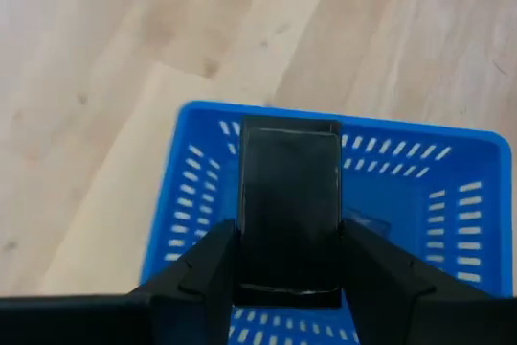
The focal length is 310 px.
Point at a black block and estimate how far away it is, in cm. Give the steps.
Pixel: (289, 207)
Edge pixels: (287, 306), (293, 118)
Apparent size = √((293 - 287)² + (306 - 118)²) = 188 px
True size ≈ 5.9 cm
Distance = focal length · true size / apparent size = 310 · 5.9 / 188 = 9.7 cm
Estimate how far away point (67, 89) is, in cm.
24.1
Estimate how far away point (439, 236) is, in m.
0.166
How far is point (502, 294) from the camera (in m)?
0.124
